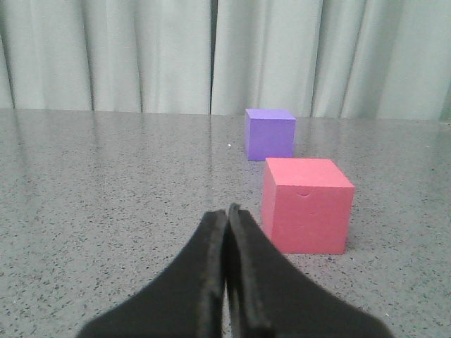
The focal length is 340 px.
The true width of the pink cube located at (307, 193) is eight centimetres.
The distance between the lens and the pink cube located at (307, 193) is twenty-six centimetres.
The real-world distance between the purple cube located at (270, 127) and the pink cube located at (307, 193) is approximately twenty-one centimetres.
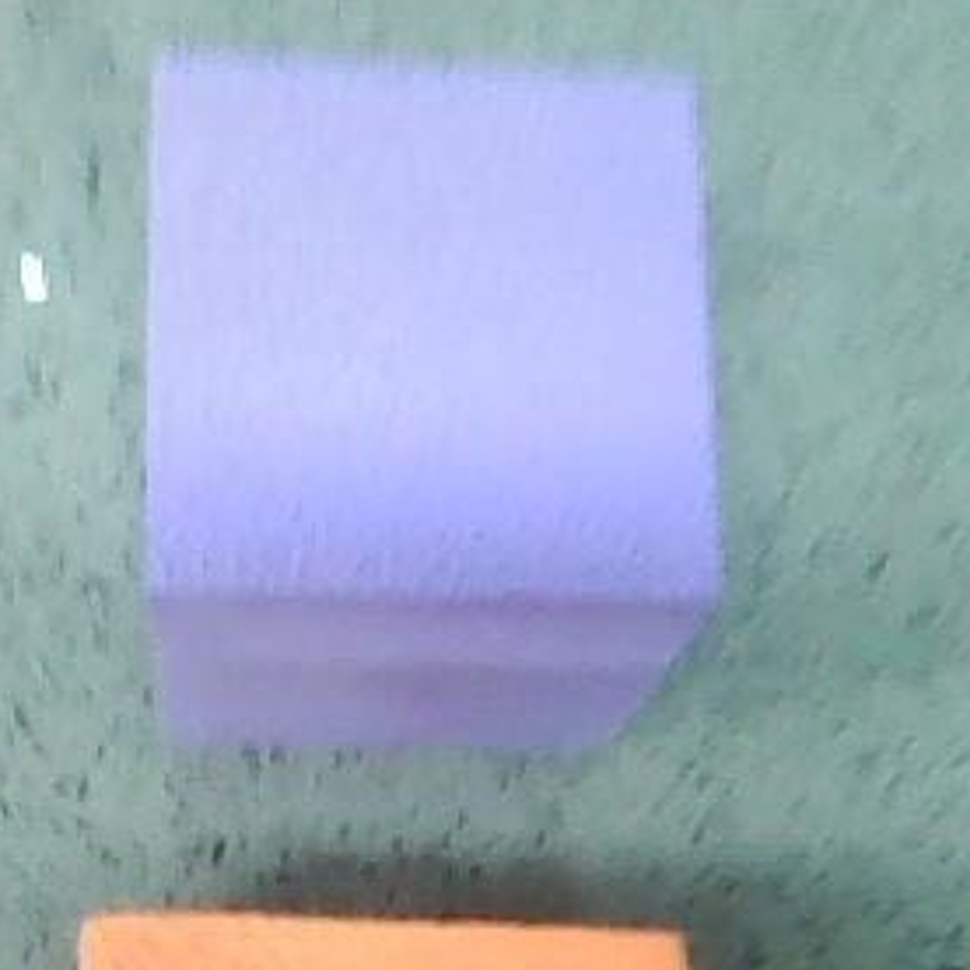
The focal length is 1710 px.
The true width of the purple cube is six centimetres.
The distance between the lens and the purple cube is eighteen centimetres.
